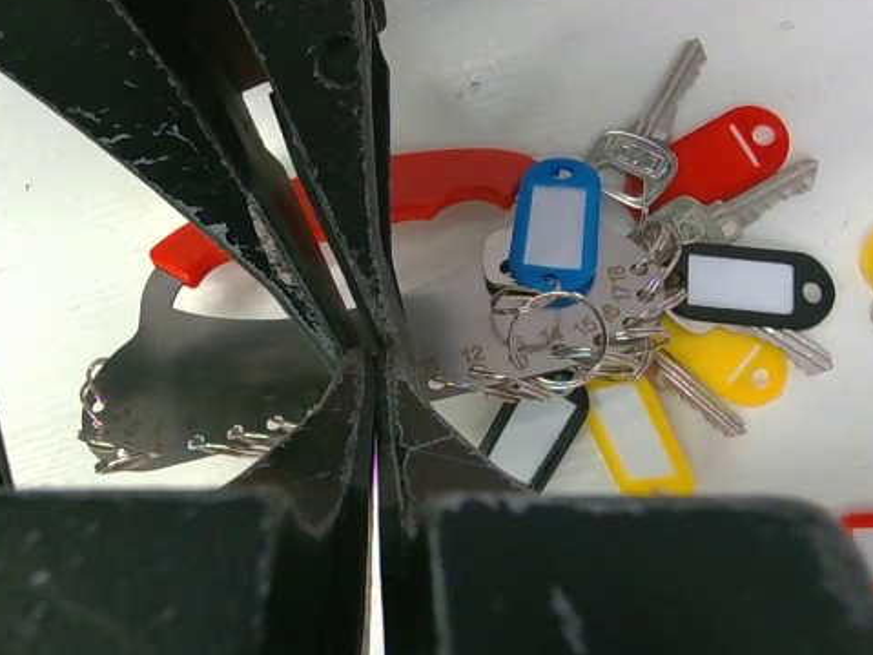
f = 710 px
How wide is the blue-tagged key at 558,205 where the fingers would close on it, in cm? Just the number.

2.1

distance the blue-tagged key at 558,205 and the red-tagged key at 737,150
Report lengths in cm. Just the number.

6.0

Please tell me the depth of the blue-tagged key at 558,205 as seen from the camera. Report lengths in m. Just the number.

0.184

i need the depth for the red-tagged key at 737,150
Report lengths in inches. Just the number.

7.9

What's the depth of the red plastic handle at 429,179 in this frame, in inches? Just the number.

8.1

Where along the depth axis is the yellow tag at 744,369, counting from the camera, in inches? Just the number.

7.9

